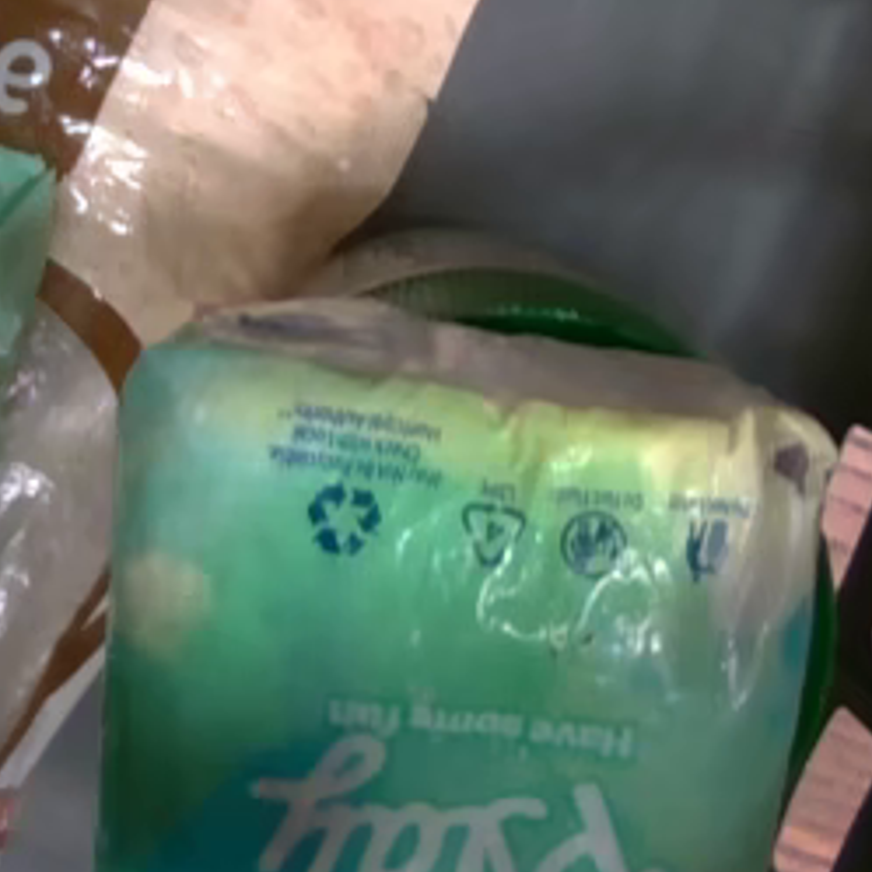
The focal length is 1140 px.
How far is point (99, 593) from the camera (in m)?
0.180
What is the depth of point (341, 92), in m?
0.172
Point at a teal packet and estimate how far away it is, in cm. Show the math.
Pixel: (464, 548)
Opposite edges: (113, 613), (805, 649)
Span in pixels = sqrt((805 - 113)^2 + (649 - 613)^2) = 693 px
Real span: about 4.9 cm
Depth = focal length * real span / span in pixels = 1140 * 4.9 / 693 = 8.1 cm
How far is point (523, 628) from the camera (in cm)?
7.7
